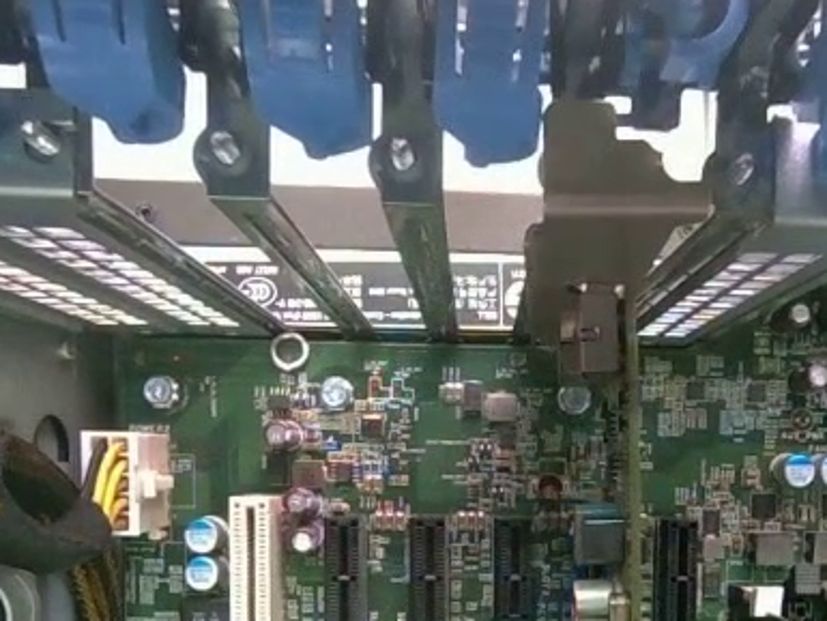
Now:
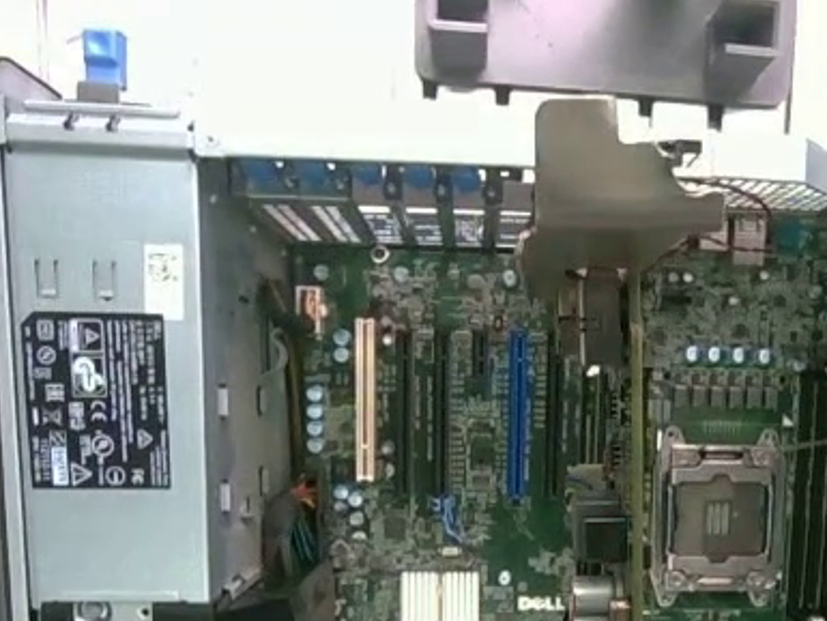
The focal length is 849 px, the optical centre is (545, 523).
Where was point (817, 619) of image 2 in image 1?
out of view
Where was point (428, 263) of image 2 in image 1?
[397, 368]
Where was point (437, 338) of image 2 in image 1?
[416, 529]
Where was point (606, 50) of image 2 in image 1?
out of view
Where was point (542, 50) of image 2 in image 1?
out of view
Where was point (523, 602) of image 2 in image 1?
out of view
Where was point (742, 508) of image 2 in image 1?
out of view
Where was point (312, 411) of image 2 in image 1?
out of view
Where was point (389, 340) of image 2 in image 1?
[309, 540]
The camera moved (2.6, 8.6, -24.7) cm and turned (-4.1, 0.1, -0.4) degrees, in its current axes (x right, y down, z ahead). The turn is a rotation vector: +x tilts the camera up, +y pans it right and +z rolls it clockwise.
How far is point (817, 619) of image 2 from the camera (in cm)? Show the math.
In image 1: out of view, so can't triangulate
Estimated depth ≈ 48.2 cm
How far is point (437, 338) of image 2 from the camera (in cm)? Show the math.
In image 1: (416, 529)
Lens distortion: small
Corrected for the turn = (416, 529) rotated by (4.1, -0.1, 0.4) degrees = (414, 467)
Shift in y = 467 - 338 = 129 px
Pixels from centre = 467 - 523 = -56 px
Depth = (focal length * move down - pixels from centre * move ahead) / shift = (849 * 8.6 - (-56) * (-24.7)) / 129 = (7301.4 - 1383.2) / 129 = 5918.2 / 129 = 45.9 cm
